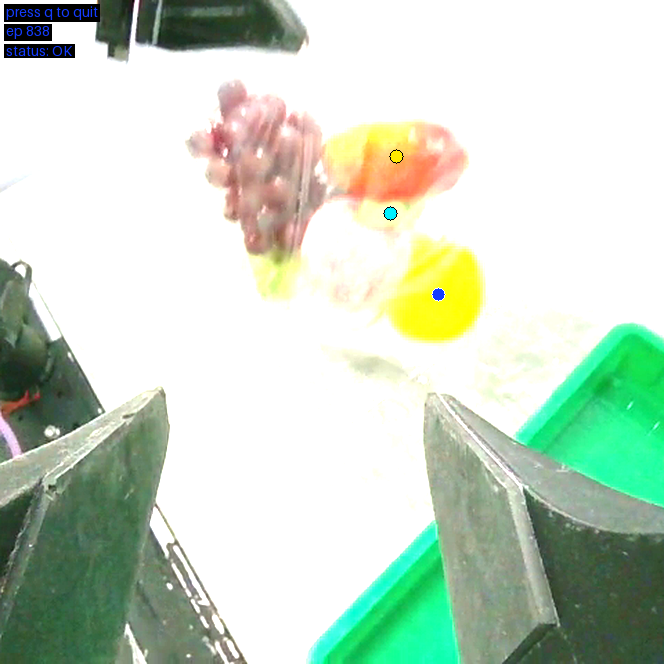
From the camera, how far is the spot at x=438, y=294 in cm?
40.8 cm
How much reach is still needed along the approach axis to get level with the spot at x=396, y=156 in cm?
23.4 cm
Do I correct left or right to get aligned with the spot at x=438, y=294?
right
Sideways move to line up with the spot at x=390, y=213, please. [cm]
right 5.1 cm
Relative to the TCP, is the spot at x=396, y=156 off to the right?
yes
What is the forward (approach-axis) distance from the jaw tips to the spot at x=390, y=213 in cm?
22.6 cm
